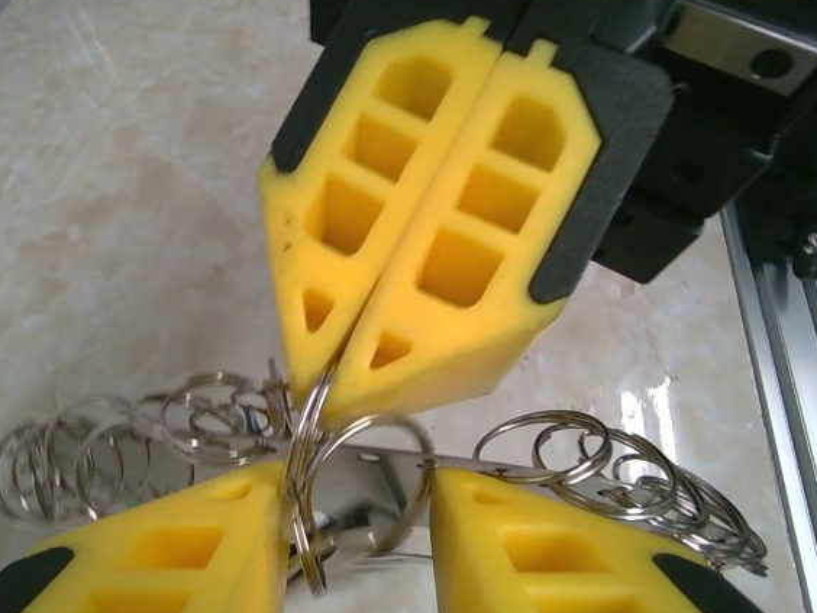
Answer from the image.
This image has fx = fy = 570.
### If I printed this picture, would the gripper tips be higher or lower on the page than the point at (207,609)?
The gripper tips are higher in the picture.

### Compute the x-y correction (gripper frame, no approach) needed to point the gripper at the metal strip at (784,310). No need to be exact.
It's 11 inches to the right and 4 inches down.

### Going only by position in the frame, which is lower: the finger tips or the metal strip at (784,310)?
In the frame, the finger tips appear lower than the metal strip at (784,310).

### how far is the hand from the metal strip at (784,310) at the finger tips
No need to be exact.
The metal strip at (784,310) is 15 inches away.

